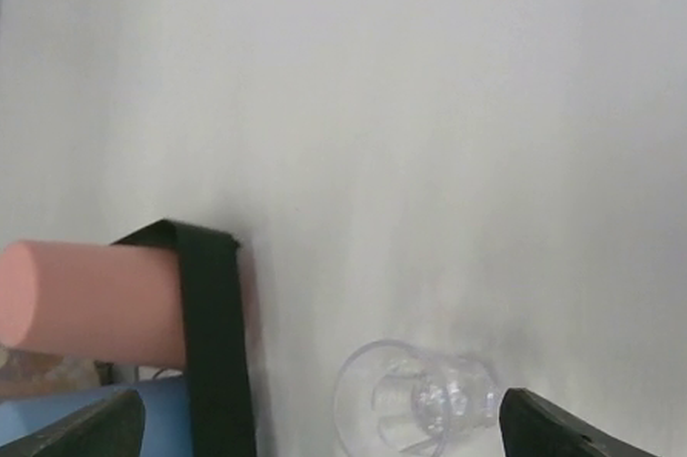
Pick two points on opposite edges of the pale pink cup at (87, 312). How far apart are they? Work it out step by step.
Physical size ≈ 6.4 cm
Endpoints: (84, 355), (94, 245)
Size in pixels = √((94 - 84)² + (355 - 245)²) = 110 px
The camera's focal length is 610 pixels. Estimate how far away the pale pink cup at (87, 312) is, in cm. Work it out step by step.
Distance from the camera = focal length × physical size / size in pixels = 610 × 6.4 / 110 = 35.5 cm
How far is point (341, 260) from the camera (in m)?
0.382
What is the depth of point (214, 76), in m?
0.469
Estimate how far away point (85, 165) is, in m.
0.585
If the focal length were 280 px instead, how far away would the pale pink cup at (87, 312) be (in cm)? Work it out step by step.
Distance from the camera = focal length × physical size / size in pixels = 280 × 6.4 / 110 = 16.3 cm
